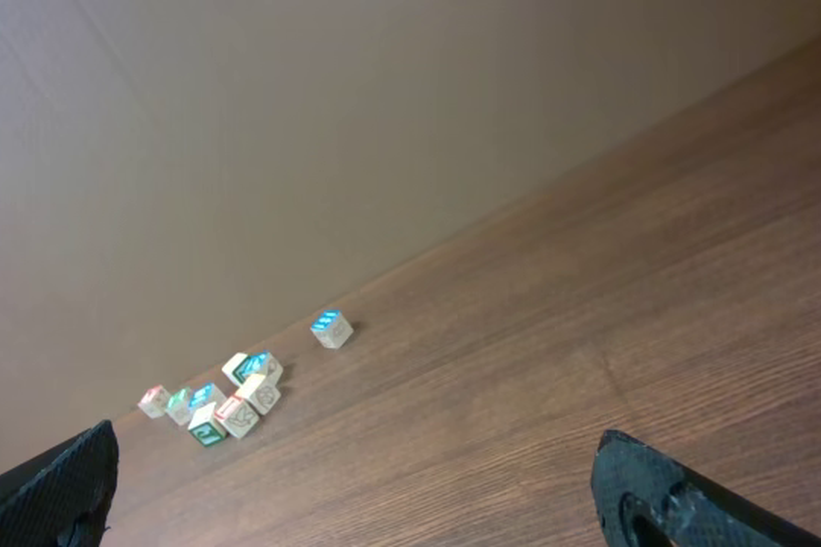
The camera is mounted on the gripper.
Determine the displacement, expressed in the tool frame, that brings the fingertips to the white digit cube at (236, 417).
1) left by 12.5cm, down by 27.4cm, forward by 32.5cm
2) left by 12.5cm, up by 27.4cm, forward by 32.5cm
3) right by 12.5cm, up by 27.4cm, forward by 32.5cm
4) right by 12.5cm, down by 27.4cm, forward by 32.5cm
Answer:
1)
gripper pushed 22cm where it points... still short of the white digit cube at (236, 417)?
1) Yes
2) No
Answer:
1)
